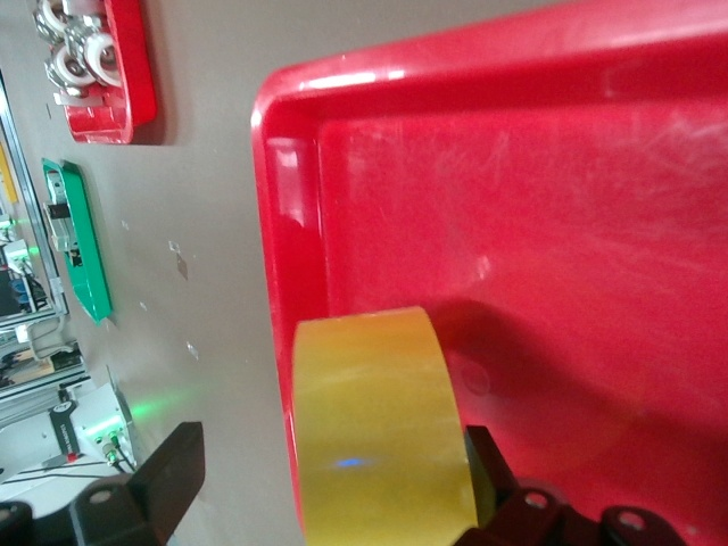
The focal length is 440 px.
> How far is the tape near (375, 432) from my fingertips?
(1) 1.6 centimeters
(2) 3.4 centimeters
2
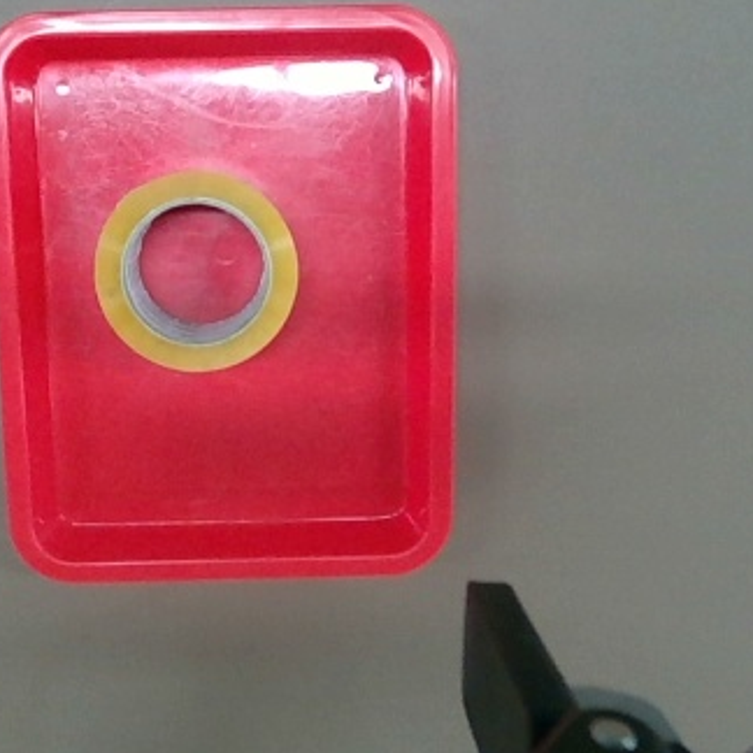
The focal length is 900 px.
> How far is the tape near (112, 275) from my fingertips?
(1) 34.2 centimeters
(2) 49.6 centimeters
1
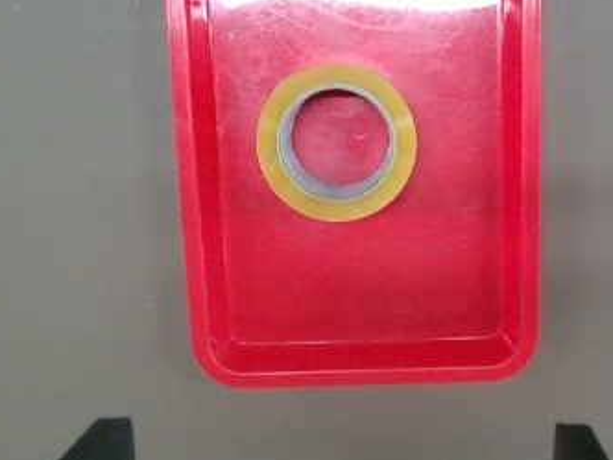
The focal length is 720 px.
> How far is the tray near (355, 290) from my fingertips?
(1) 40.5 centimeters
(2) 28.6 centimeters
1
